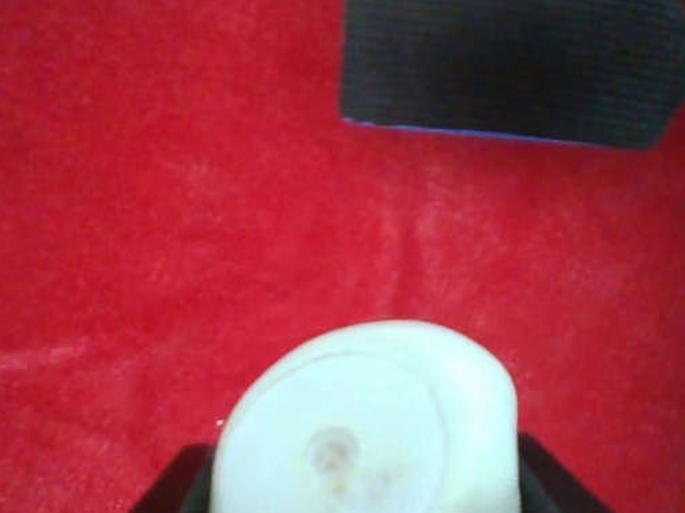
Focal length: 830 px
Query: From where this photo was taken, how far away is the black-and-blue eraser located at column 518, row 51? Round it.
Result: 0.28 m.
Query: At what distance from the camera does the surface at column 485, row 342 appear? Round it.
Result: 0.31 m.
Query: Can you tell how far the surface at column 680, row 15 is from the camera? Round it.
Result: 0.29 m.
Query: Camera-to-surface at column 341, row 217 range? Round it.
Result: 0.30 m.
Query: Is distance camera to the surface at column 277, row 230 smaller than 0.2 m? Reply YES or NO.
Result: NO.
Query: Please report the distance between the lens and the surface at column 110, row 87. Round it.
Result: 0.29 m.
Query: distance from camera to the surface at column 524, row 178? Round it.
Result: 0.30 m.
